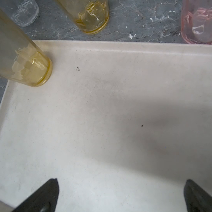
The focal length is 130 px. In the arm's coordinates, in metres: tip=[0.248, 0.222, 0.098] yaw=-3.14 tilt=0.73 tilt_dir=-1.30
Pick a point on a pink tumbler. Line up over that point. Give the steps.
Pink tumbler: pixel (204, 20)
Where the gripper would land: (134, 166)
Gap right in the picture ≈ 0.087 m
Gap up in the picture ≈ 0.150 m
Picture right, in the arm's axes = (cos(yaw), sin(yaw)) = (cos(-3.14), sin(-3.14)) = (-1.000, -0.002)
Picture up, in the arm's axes = (-sin(yaw), cos(yaw)) = (0.002, -1.000)
Move = gap right * picture right + gap up * picture up = 0.087 * (-1.000, -0.002) + 0.150 * (0.002, -1.000) = (-0.087, -0.150) m
New position = tip + move = (0.248, 0.222) + (-0.087, -0.150) = (0.161, 0.072) m
Distance to move = sqrt((-0.087)^2 + (-0.150)^2) = 0.173 m
Lined up already (within 0.02 m)? 0.173 >= 0.02, so no
